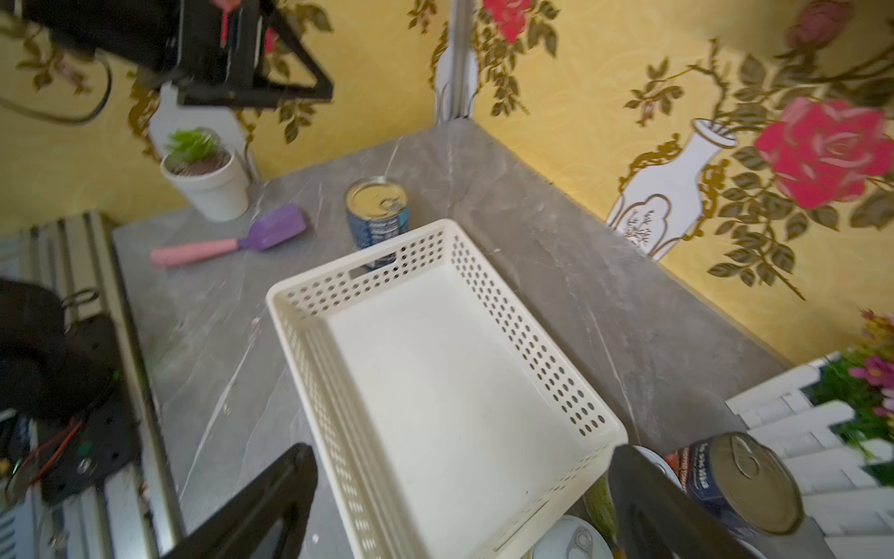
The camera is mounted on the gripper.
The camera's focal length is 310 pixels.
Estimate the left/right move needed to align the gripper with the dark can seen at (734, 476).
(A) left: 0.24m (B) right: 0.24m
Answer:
B
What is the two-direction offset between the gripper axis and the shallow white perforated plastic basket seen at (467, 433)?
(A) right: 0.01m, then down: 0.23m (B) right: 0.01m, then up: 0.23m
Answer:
A
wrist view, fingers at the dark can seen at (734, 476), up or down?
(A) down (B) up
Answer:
A
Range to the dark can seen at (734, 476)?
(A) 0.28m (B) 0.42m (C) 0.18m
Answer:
A
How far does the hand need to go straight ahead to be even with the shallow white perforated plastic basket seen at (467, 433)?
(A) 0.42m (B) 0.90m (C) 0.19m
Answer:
C
